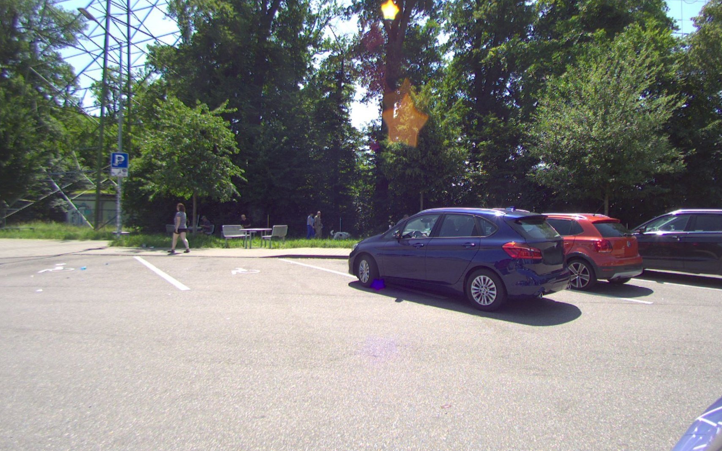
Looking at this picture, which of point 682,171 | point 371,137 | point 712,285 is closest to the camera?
point 712,285

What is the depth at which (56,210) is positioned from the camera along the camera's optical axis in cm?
4579

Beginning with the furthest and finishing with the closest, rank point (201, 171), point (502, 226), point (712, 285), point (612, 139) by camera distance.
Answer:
point (201, 171)
point (612, 139)
point (712, 285)
point (502, 226)

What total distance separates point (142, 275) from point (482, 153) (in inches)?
888

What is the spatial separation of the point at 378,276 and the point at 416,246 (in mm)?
1138

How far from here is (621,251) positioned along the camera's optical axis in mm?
7941

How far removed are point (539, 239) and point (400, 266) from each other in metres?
2.50

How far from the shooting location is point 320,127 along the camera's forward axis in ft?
86.8

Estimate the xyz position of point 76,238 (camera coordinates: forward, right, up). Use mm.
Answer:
(20475, -13505, -571)

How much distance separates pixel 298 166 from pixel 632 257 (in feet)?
72.6

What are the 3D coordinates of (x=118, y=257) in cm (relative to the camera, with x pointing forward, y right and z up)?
(1345, -758, -95)

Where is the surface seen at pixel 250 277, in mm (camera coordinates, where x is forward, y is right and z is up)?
(9367, -2425, -1105)

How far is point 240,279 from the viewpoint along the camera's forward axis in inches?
359

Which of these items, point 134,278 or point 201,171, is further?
point 201,171

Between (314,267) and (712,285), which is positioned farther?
(314,267)

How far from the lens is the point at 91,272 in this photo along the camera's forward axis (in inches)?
402

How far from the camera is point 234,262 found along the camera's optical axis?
480 inches

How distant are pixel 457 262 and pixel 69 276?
8502 millimetres

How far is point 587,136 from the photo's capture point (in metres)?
16.8

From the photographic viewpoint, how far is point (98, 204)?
124ft

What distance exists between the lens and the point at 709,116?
792 inches

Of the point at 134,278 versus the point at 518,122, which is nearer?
the point at 134,278

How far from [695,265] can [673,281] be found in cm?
60
